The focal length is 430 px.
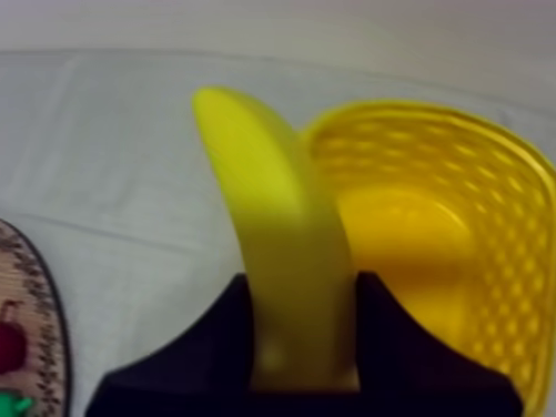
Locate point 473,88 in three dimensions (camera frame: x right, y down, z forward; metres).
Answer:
(0.190, -0.120, 0.382)

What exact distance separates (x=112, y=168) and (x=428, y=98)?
307 millimetres

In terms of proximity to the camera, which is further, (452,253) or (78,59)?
(78,59)

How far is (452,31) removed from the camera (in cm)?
34.9

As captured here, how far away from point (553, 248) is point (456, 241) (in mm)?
93

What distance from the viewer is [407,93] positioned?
0.389 m

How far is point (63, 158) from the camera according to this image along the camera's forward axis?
0.395m

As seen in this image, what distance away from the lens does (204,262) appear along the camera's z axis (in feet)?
1.120

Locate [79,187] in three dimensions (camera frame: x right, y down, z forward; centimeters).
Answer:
(-19.0, -1.9, 38.0)

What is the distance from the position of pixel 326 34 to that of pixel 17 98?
0.364 metres

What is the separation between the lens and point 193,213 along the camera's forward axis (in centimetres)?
35.8

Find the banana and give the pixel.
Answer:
[269,189]

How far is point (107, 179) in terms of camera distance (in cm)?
38.0

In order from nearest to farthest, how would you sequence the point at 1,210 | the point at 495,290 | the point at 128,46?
the point at 495,290 < the point at 1,210 < the point at 128,46

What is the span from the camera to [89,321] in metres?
0.333

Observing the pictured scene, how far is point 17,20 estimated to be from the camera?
1.423ft

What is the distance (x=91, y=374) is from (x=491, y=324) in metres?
0.316

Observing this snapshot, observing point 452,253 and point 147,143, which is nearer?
point 452,253
